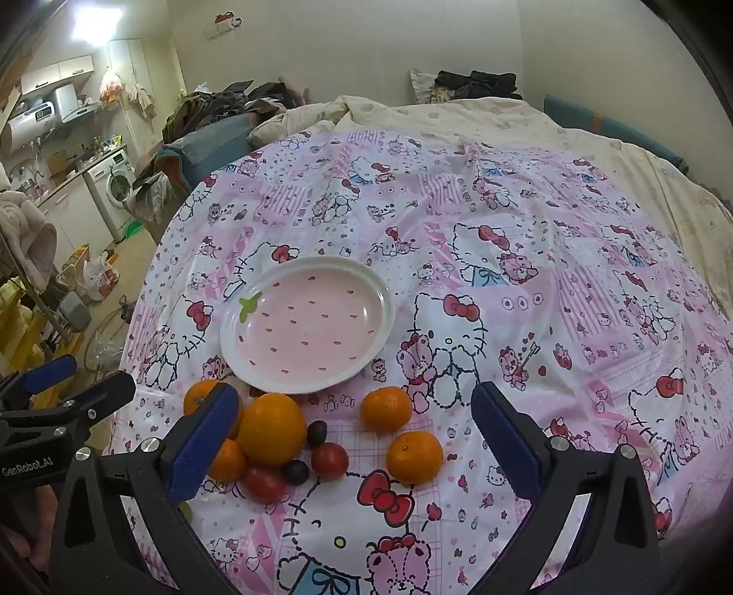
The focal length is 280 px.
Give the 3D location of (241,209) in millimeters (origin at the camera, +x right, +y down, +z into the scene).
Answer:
(-225, -188, 503)

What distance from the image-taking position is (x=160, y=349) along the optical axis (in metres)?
0.290

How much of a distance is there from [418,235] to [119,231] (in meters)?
2.757

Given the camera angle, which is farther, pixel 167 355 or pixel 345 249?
pixel 345 249

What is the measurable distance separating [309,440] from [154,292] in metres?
0.386

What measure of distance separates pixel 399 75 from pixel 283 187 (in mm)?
1282

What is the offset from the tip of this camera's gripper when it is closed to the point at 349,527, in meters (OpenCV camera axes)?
(-0.005, 0.123, 0.027)

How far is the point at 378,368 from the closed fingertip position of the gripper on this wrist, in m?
0.148

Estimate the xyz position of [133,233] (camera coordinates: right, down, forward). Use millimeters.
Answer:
(-2051, -659, 1952)

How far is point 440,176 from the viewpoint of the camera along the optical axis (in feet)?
1.690

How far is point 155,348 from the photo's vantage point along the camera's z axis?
0.296 metres

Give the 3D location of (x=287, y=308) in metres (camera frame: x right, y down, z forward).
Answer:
(-0.086, 0.004, 0.352)

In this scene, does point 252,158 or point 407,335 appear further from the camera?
point 252,158

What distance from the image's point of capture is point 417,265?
365 mm

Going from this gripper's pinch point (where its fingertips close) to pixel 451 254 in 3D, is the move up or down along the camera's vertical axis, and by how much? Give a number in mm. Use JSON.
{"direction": "up", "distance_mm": 107}

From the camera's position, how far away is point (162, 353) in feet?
0.935

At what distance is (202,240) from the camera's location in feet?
1.472

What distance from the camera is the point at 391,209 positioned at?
19.08 inches

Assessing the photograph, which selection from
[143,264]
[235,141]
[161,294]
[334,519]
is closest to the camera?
[334,519]

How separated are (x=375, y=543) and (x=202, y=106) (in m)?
1.113

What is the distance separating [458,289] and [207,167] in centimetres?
56.6

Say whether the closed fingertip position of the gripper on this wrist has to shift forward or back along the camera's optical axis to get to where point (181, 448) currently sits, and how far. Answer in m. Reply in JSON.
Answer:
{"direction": "back", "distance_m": 0.067}

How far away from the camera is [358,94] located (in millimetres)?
1238

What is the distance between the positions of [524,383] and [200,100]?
3.686 feet

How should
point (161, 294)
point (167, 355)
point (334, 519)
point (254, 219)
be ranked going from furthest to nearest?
1. point (254, 219)
2. point (161, 294)
3. point (167, 355)
4. point (334, 519)

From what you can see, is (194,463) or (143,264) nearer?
(194,463)

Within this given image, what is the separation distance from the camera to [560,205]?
0.426 meters
